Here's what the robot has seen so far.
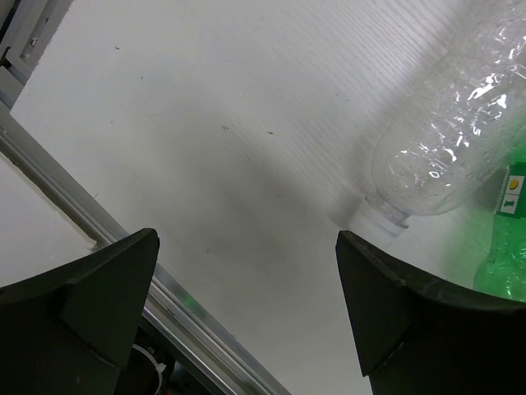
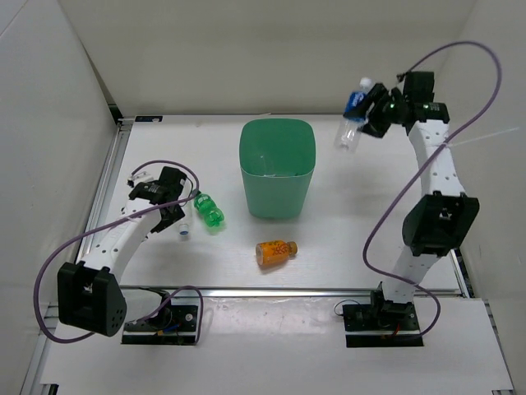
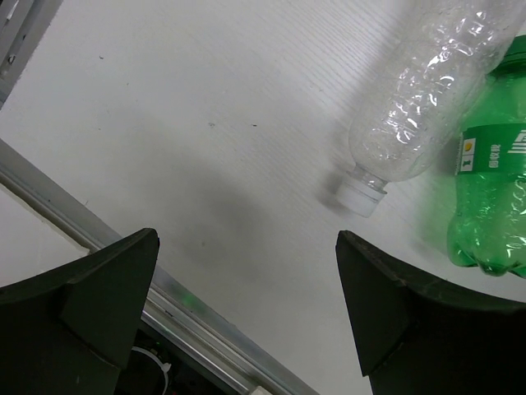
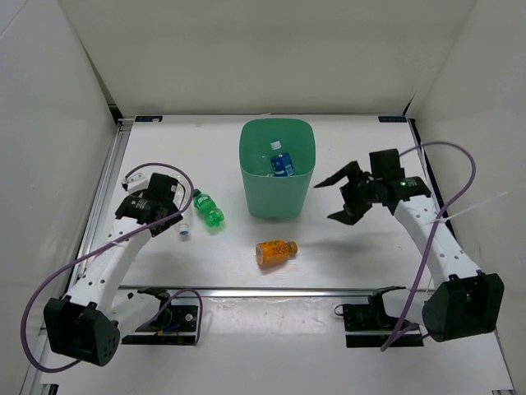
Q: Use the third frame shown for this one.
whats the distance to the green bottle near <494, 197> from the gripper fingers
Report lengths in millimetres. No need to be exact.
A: ~172 millimetres
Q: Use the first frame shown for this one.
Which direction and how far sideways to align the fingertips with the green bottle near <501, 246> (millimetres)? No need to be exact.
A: right: 153 millimetres
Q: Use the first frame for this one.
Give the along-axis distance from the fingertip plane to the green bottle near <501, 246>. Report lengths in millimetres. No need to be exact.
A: ~20 millimetres
